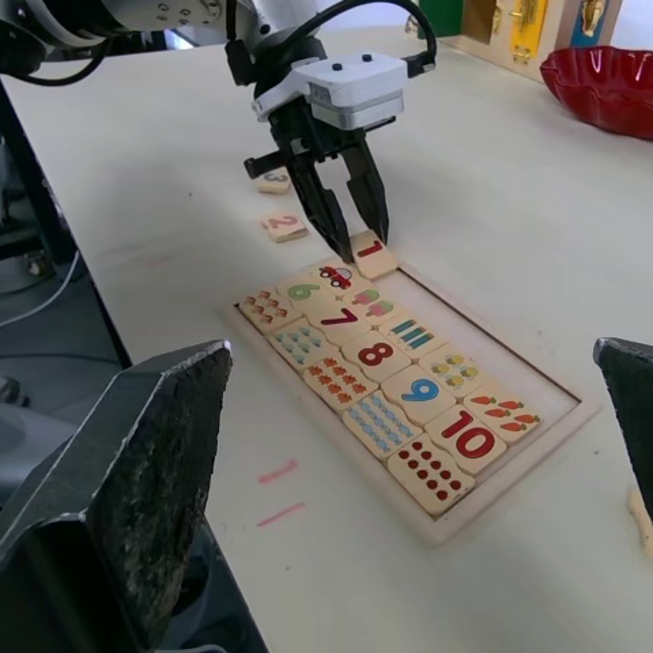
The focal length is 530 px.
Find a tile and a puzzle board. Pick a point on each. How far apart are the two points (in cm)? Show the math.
Tile: pixel (427, 472), depth ≈ 25.4 cm
Puzzle board: pixel (442, 429), depth ≈ 27.3 cm
Difference across the image ≈ 2.0 cm
Depth difference = 27.3 − 25.4 = 1.9 cm
Straight-line distance = √(difference across the image² + depth difference²) = √(2.0² + 1.9²) = 2.8 cm
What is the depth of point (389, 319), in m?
0.333
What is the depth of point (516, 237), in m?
0.412
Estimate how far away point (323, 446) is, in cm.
26.6
